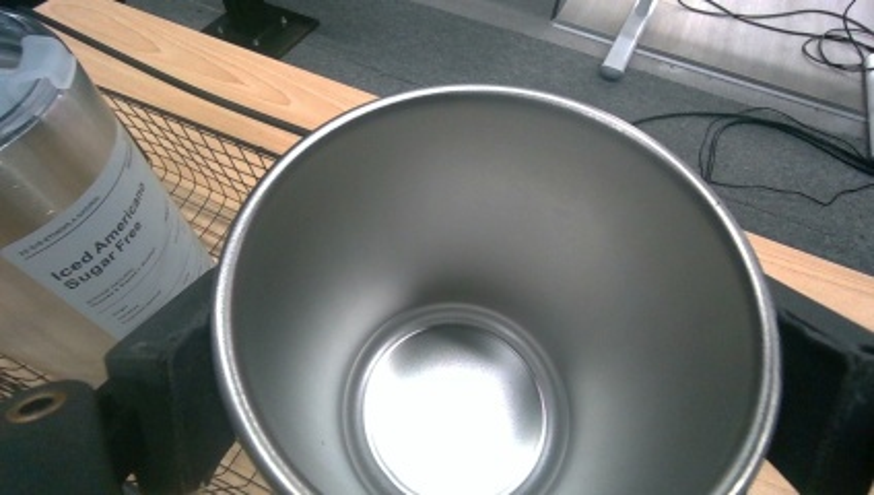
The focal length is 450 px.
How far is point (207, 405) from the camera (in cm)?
6.8
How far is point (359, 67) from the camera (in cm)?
136.4
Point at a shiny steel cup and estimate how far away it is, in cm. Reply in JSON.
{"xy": [495, 335], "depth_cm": 11.7}
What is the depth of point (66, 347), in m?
0.172
